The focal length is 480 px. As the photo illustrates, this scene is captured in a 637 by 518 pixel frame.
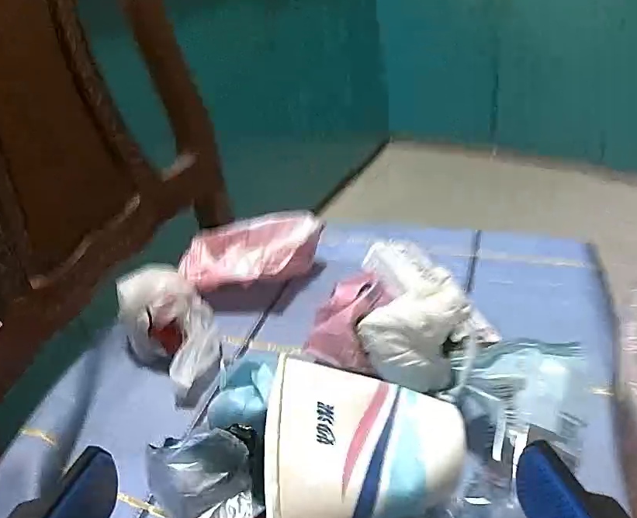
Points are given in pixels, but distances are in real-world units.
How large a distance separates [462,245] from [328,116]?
101.8cm

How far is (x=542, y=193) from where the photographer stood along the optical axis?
1.426 meters

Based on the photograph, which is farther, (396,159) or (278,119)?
(396,159)

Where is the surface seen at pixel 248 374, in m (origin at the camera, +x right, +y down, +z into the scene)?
(-0.038, 0.062, 0.249)

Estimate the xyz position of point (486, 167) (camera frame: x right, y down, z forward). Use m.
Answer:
(0.596, -0.337, 1.614)

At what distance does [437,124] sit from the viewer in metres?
1.771

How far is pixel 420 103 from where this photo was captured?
5.727 feet

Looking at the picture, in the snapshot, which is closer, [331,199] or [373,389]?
[373,389]

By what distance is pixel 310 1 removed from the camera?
115.8cm

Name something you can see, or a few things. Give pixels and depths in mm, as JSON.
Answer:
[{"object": "white paper cup", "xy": [366, 468], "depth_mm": 183}]

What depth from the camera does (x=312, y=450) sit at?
18.5 cm

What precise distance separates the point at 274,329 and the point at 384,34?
1.584 m

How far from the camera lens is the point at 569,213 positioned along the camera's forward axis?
4.310 ft

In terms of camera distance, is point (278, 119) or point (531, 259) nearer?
point (531, 259)

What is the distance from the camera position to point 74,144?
1.164 feet

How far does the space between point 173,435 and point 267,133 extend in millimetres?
915

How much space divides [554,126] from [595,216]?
1.460 ft

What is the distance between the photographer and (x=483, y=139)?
172.0cm
